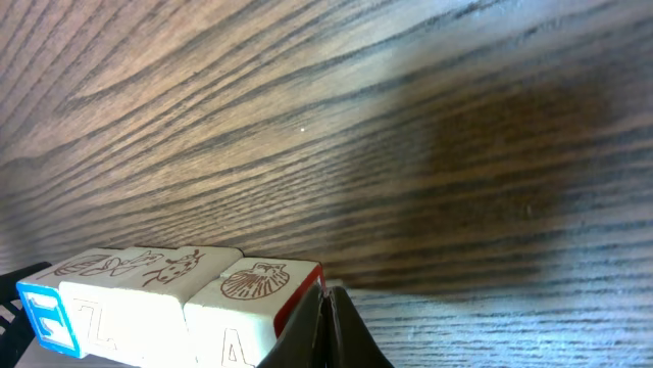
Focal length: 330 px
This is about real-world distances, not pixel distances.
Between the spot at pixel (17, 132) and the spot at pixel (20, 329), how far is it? 8.9 cm
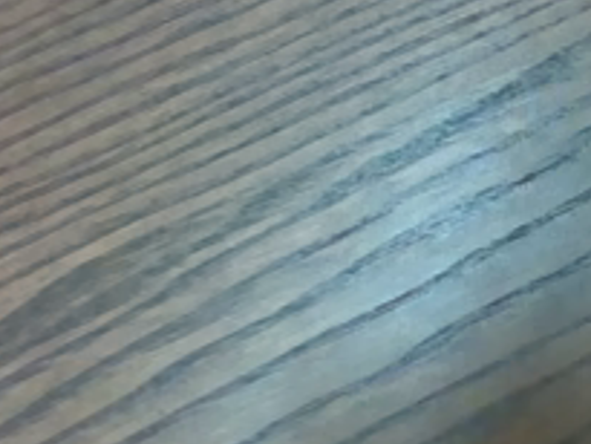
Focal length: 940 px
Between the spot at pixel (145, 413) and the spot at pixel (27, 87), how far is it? 7.2 cm
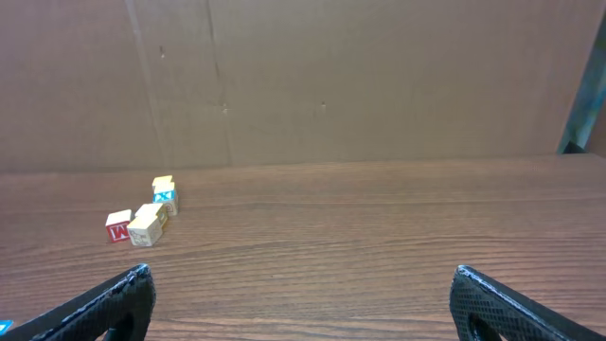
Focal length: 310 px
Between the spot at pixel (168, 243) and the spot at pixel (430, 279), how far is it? 33.4 cm
